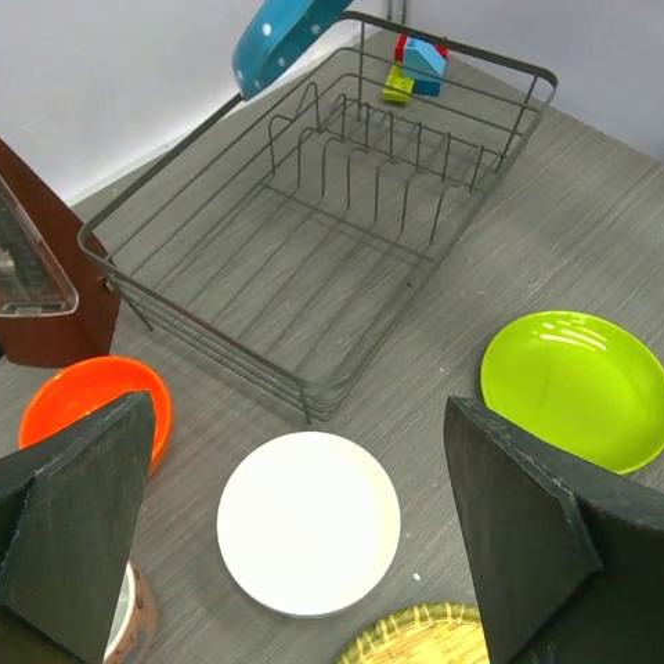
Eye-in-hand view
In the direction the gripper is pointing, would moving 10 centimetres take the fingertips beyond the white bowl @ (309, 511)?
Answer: yes
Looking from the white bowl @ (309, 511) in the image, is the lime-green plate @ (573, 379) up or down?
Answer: up
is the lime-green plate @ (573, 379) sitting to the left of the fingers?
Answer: no
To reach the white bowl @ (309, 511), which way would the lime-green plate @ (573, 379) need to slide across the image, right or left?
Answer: left
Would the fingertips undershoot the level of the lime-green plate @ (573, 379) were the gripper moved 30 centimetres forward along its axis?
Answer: no
